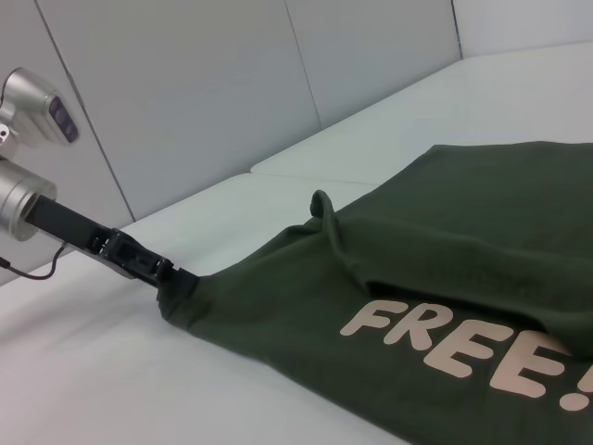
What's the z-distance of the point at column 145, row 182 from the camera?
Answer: Roughly 0.853 m.
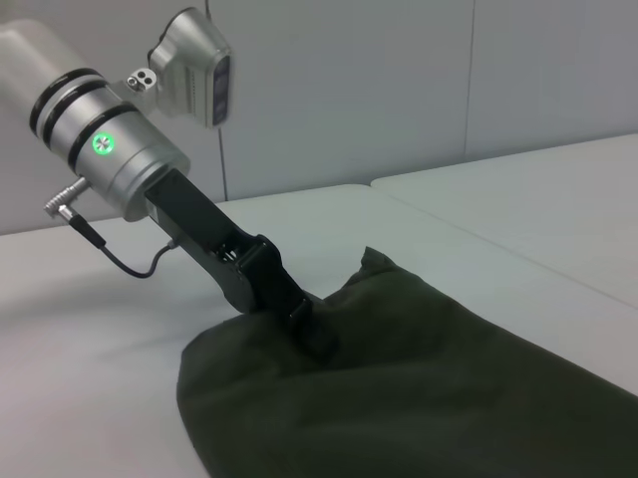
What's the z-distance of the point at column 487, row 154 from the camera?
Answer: Roughly 0.954 m.
